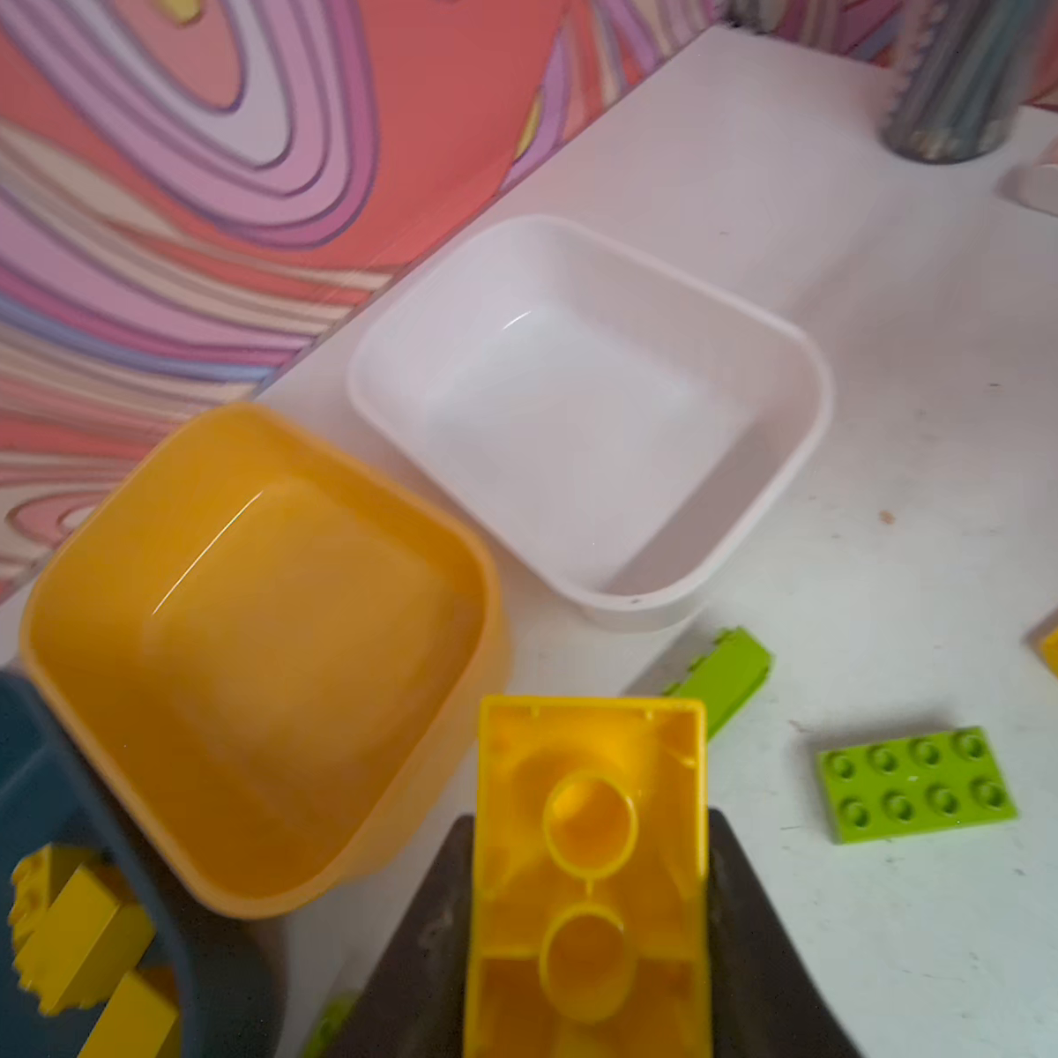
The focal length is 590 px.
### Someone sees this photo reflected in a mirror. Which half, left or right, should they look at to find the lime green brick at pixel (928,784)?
left

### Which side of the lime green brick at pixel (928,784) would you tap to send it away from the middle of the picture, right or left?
left

